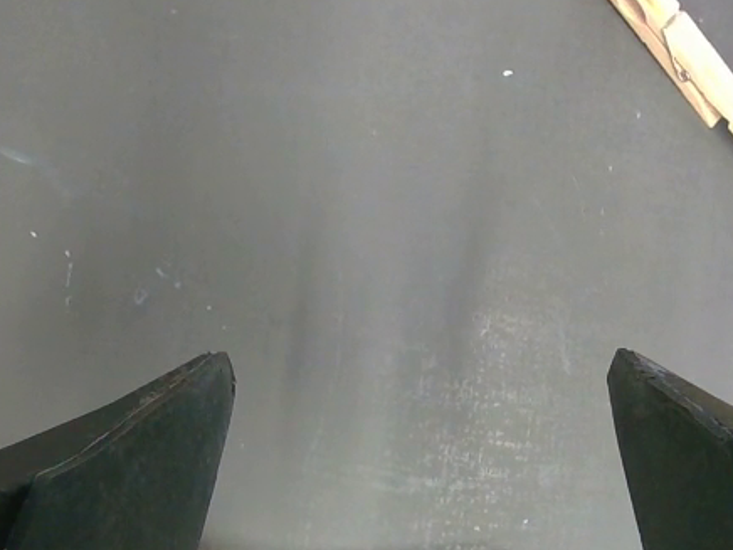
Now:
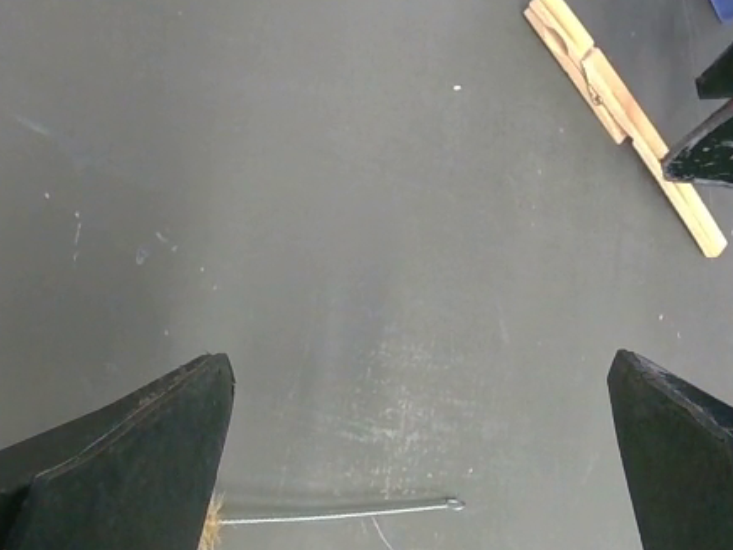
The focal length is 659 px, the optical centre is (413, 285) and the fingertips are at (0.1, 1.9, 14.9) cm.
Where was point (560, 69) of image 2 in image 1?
[637, 41]
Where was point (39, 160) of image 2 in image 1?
[23, 195]
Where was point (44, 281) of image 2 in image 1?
[36, 330]
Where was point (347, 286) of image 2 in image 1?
[377, 317]
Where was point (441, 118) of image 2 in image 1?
[487, 112]
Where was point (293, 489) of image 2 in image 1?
[318, 548]
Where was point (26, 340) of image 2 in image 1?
[19, 396]
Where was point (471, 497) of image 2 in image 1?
out of view
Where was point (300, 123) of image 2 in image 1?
[318, 130]
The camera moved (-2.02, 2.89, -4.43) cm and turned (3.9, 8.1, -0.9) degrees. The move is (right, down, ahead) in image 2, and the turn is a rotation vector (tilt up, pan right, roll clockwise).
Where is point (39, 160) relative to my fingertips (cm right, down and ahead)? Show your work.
Same point in image 1: (23, 195)
Lens distortion: small
Corrected for the turn = (23, 195) rotated by (-3.9, -8.1, 0.9) degrees = (-110, 226)
Disparity in x = -110 - 39 = -149 px
Pixels from centre = -110 - 413 = -523 px
Depth = (focal length · move right - pixels from centre · move ahead) / disparity = (659 · (-2.02) - (-523) · (-4.43)) / (-149) = (-1331.18 - 2316.89) / (-149) = -3648.07 / (-149) = 24.5 cm
Right of the camera ≈ -14.1 cm
Down from the camera ≈ -4.7 cm
Offset = (right, down, depth) - fingertips = (-14.1, -4.7, 24.5) - (0.1, 1.9, 14.9) = (-14.2, -6.6, 9.6) cm
Would the fingertips close on that exact spot? no
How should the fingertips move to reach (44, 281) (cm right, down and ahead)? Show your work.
Same point in image 1: (36, 330)
Lens distortion: small
Corrected for the turn = (36, 330) rotated by (-3.9, -8.1, 0.9) degrees = (-104, 375)
Disparity in x = -104 - 44 = -148 px
Pixels from centre = -104 - 413 = -517 px
Depth = (focal length · move right - pixels from centre · move ahead) / disparity = (659 · (-2.02) - (-517) · (-4.43)) / (-148) = (-1331.18 - 2290.31) / (-148) = -3621.49 / (-148) = 24.5 cm
Right of the camera ≈ -13.9 cm
Down from the camera ≈ -0.1 cm
Offset = (right, down, depth) - fingertips = (-13.9, -0.1, 24.5) - (0.1, 1.9, 14.9) = (-14.0, -2.0, 9.6) cm
Would the fingertips close on that exact spot? no
